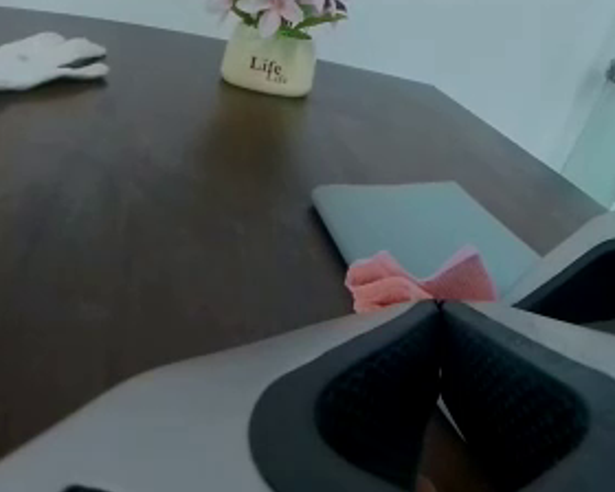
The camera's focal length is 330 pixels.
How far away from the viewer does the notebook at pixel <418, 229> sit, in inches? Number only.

10.1

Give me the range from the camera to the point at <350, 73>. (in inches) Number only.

24.6

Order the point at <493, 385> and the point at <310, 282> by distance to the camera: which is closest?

point at <493, 385>

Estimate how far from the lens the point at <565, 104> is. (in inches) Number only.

34.5

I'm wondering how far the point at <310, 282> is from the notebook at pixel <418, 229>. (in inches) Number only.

3.8

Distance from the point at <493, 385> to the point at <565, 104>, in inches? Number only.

50.8

